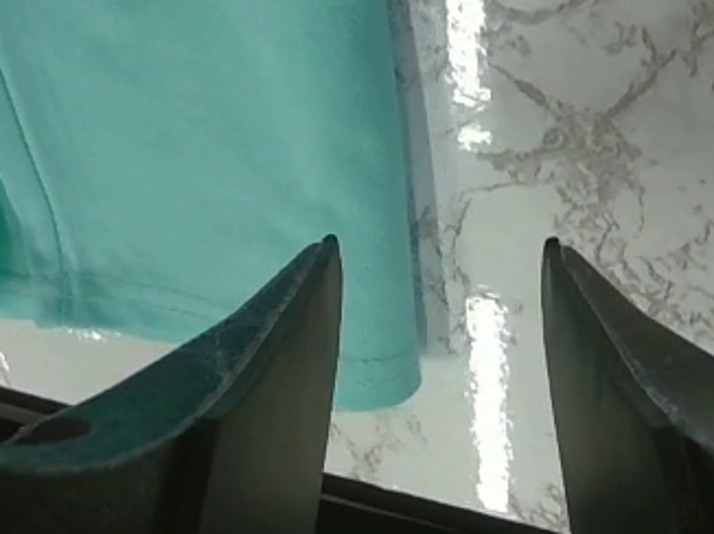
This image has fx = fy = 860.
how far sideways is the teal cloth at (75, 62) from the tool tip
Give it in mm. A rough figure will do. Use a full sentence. The lateral shift required before the jaws line up with the teal cloth is 92 mm to the left.
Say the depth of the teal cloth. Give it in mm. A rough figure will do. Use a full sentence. Measured from the camera, the teal cloth is 215 mm away.
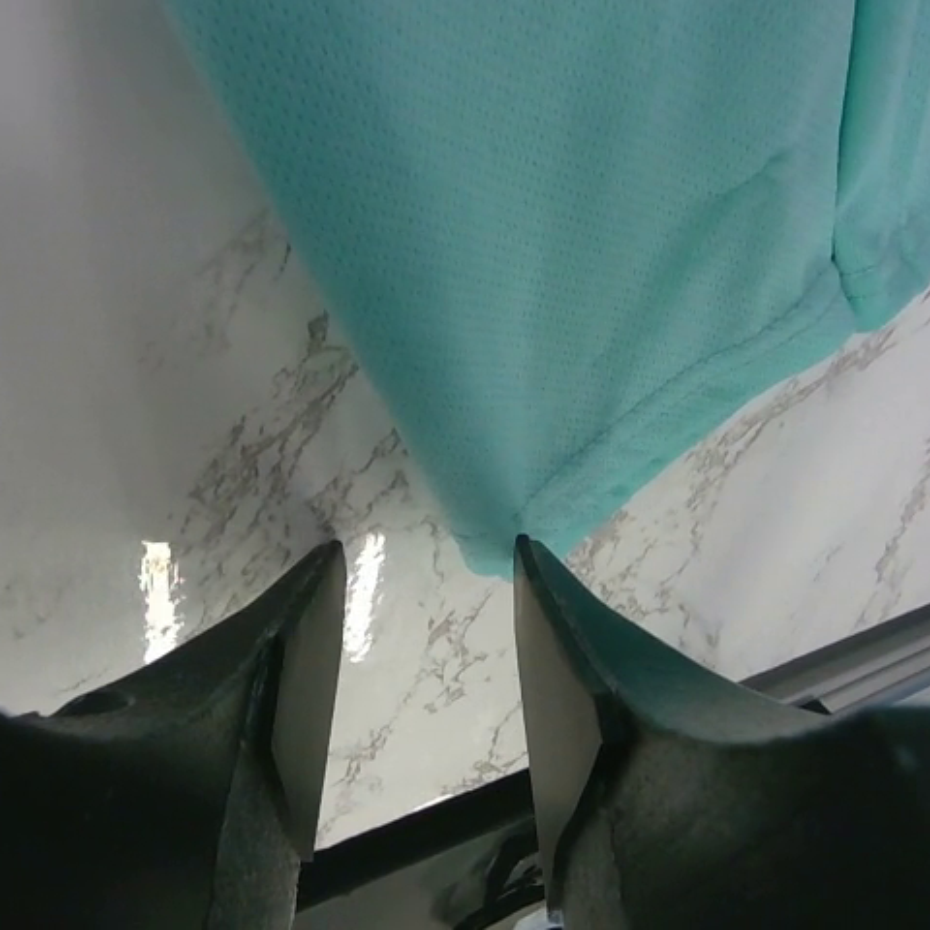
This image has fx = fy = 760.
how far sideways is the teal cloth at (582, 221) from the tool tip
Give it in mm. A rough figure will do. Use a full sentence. The lateral shift required before the jaws line up with the teal cloth is 26 mm to the right.
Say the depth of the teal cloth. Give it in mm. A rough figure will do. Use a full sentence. Measured from the camera, the teal cloth is 124 mm away.
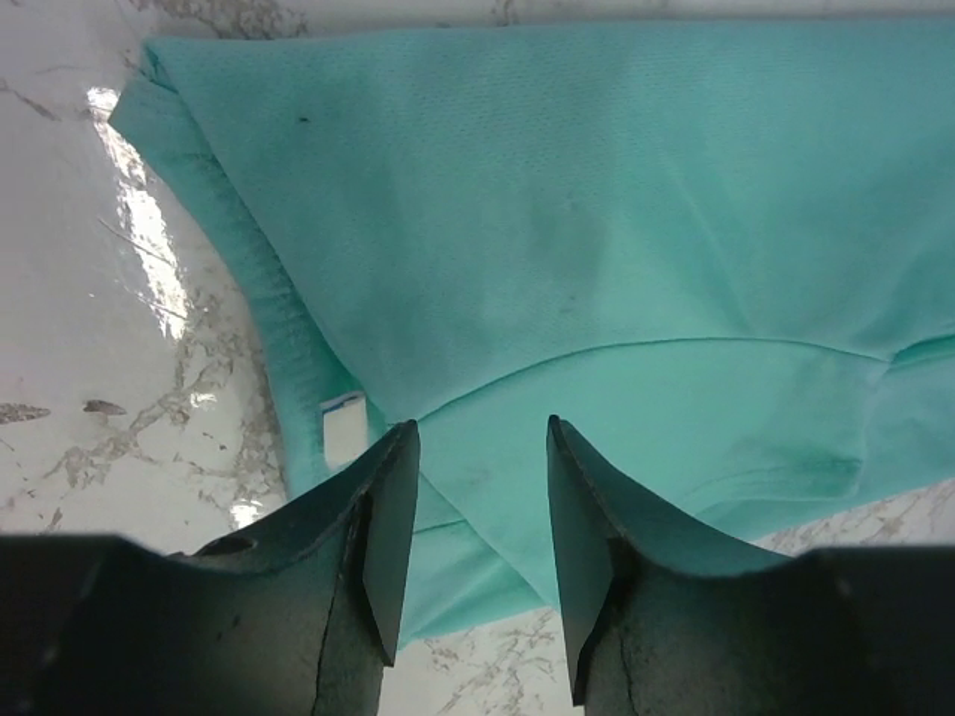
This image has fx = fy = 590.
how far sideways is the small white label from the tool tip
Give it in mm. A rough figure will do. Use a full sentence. The lateral shift required before the jaws line up with the small white label is 38 mm to the left.
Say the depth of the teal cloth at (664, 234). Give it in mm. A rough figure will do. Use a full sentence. Measured from the camera, the teal cloth is 173 mm away.
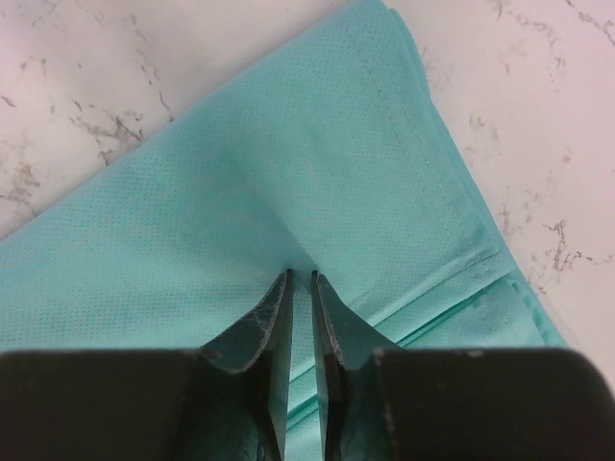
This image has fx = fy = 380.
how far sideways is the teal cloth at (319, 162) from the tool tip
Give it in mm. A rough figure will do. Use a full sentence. The lateral shift required before the jaws line up with the teal cloth is 7 mm to the right.
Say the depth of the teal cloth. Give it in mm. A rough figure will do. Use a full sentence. Measured from the camera, the teal cloth is 142 mm away.
